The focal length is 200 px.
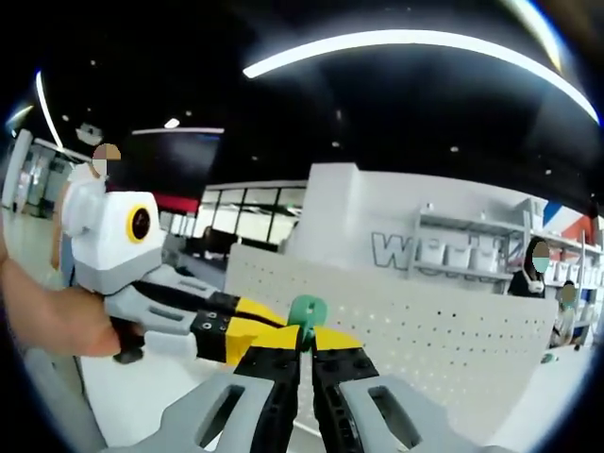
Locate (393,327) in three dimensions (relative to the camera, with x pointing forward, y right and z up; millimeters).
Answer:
(259, 133, -142)

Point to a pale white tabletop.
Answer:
[142, 378]

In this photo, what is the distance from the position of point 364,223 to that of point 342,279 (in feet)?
8.429

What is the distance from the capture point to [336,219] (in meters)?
2.727

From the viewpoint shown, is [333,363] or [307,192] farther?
[307,192]

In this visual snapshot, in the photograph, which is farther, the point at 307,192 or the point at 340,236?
the point at 307,192

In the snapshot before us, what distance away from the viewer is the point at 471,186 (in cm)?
203.8

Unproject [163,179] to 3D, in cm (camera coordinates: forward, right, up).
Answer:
(59.2, -52.8, 20.0)

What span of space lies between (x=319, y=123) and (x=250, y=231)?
2820 mm

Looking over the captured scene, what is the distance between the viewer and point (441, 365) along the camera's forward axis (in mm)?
203

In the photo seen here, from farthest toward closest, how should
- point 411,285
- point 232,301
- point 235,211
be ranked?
point 235,211 > point 411,285 > point 232,301

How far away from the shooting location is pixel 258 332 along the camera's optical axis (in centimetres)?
11.1

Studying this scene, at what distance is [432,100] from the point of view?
1.383 m

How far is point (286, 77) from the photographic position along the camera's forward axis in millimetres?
1703

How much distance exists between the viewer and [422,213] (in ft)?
6.171

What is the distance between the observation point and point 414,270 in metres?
2.273

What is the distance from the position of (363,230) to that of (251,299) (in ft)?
8.295

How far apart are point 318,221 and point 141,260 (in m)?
2.748
